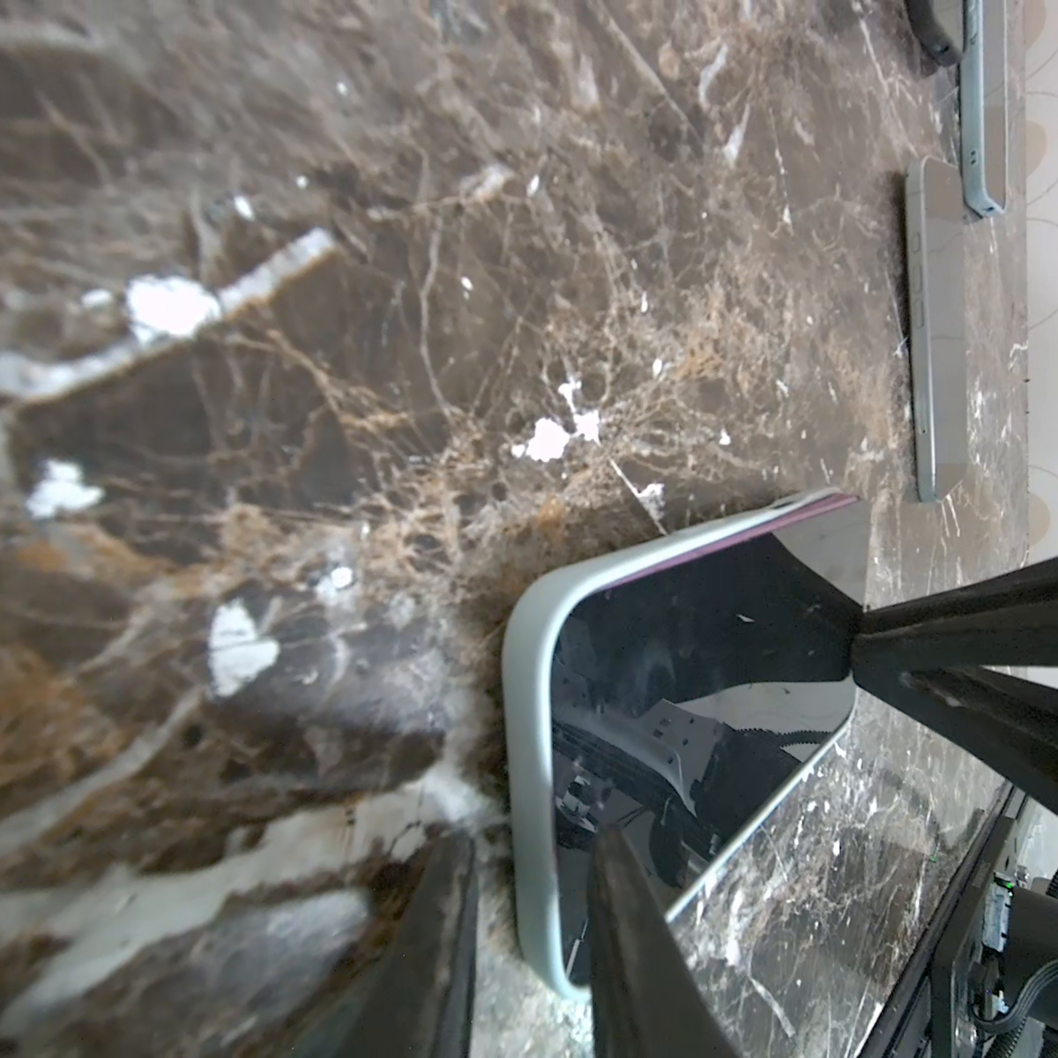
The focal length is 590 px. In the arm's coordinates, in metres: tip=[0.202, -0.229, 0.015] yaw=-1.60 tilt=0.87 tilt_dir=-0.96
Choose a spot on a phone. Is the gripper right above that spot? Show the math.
Phone: pixel (933, 178)
Going straight down, the gripper lands at: (517, 867)
Gap right in the picture ≈ 0.251 m
Gap up in the picture ≈ 0.198 m
Picture right, in the arm's axes = (cos(yaw), sin(yaw)) = (cos(-1.60), sin(-1.60)) = (-0.029, -1.000)
Picture up, in the arm's axes = (-sin(yaw), cos(yaw)) = (1.000, -0.029)
Move = gap right · picture right + gap up · picture up = 0.251 · (-0.029, -1.000) + 0.198 · (1.000, -0.029) = (0.191, -0.257) m
Goal = tip + move = (0.202, -0.229) + (0.191, -0.257) = (0.393, -0.486) m
Length of the move = √(0.191² + (-0.257)²) = 0.320 m
Lined up (within 0.02 m)? 0.320 ≥ 0.02, so no
